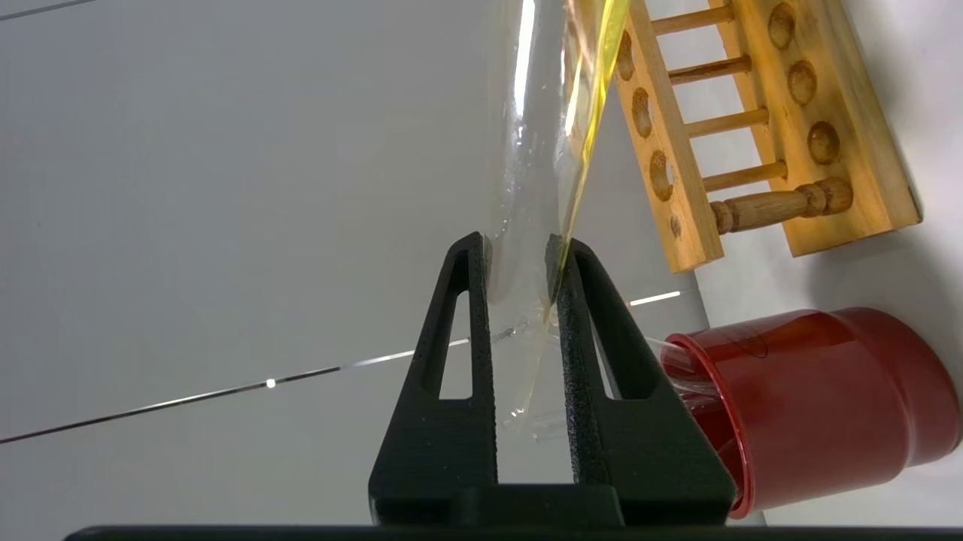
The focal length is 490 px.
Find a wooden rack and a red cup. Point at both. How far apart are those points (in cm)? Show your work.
Wooden rack: at (837, 197), depth ≈ 20.3 cm
Red cup: at (837, 412), depth ≈ 18.8 cm
Difference in the image plane ≈ 8.7 cm
Depth difference = 20.3 - 18.8 = 1.5 cm
Straight-line distance = √(difference in the image plane² + depth difference²) = √(8.7² + 1.5²) = 8.8 cm
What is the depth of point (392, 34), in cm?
44.9
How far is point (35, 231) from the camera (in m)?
0.431
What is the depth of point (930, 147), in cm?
18.0
